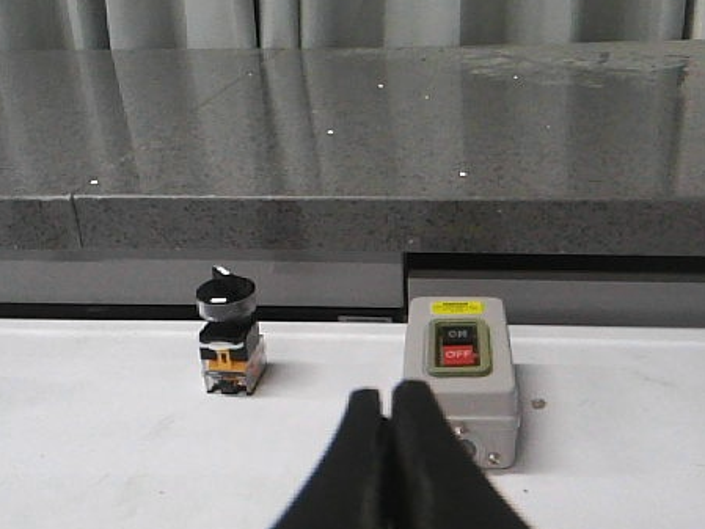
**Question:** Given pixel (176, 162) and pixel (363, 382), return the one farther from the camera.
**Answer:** Pixel (176, 162)

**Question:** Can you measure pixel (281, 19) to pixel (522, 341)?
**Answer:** 28.2 in

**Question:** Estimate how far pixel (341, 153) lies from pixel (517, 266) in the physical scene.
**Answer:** 6.6 in

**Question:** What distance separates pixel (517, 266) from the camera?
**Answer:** 20.6 in

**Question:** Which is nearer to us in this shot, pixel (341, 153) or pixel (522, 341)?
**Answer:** Pixel (522, 341)

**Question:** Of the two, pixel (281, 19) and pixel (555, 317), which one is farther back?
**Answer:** Pixel (281, 19)

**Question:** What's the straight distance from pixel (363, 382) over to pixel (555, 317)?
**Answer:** 5.8 in

